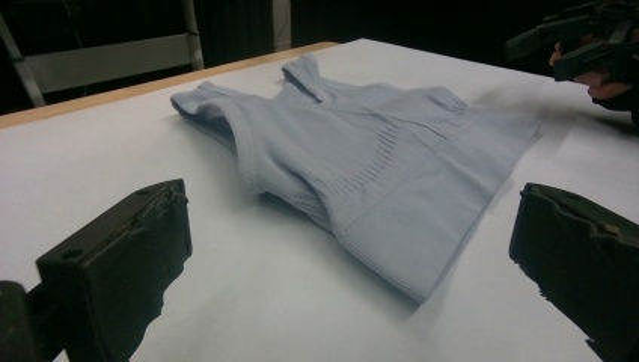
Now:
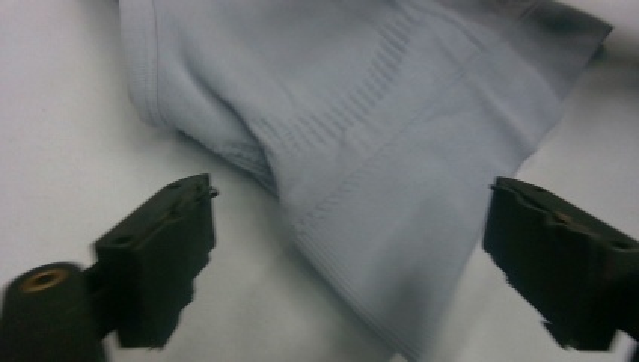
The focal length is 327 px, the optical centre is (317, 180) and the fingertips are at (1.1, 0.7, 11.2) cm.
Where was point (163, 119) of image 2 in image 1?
[259, 186]
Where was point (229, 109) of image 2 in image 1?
[297, 176]
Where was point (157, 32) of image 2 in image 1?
[255, 141]
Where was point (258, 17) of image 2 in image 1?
[305, 133]
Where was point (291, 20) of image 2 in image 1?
[324, 131]
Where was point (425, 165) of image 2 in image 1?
[418, 204]
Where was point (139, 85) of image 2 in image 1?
[246, 168]
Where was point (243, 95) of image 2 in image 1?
[304, 168]
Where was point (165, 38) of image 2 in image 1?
[258, 143]
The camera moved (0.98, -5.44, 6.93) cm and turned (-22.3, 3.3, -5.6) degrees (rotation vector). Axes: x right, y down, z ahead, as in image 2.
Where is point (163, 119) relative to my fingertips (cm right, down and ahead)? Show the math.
Same point in image 1: (259, 186)
Lens distortion: small
Without the rotation = (259, 186) rotated by (22.3, -3.3, 5.6) degrees = (240, 45)
Disparity in x = 240 - 163 = 77 px
Pixels from centre = 240 - 317 = -77 px
Depth = (focal length × move right - pixels from centre × move ahead) / disparity = (327 × 0.98 - (-77) × 6.93) / 77 = (320.46 - (-533.61)) / 77 = 854.07 / 77 = 11.1 cm
Right of the camera = (x - centre x) × depth / focal length = (163 - 317) × 11.1 / 327 = -5.2 cm
Down from the camera = (y - centre y) × depth / focal length = (119 - 180) × 11.1 / 327 = -2.1 cm
From the fingertips = (right, down, depth) - fingertips = (-5.2, -2.1, 11.1) - (1.1, 0.7, 11.2) = (-6.3, -2.8, -0.1) cm
Is that point where the fingertips would close? no
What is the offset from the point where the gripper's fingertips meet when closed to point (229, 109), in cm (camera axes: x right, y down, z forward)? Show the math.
Same point in image 1: (297, 176)
Lens distortion: small
Without the rotation = (297, 176) rotated by (22.3, -3.3, 5.6) degrees = (282, 38)
Disparity in y = 38 - 109 = -71 px
Pixels from centre = 38 - 180 = -142 px
Depth = (focal length × move down - pixels from centre × move ahead) / disparity = (327 × (-5.44) - (-142) × 6.93) / (-71) = (-1778.88 - (-984.06)) / (-71) = -794.82 / (-71) = 11.2 cm
Right of the camera = (x - centre x) × depth / focal length = (229 - 317) × 11.2 / 327 = -3.0 cm
Down from the camera = (y - centre y) × depth / focal length = (109 - 180) × 11.2 / 327 = -2.4 cm
From the fingertips = (right, down, depth) - fingertips = (-3.0, -2.4, 11.2) - (1.1, 0.7, 11.2) = (-4.1, -3.1, 0.0) cm
Is that point where the fingertips would close? no
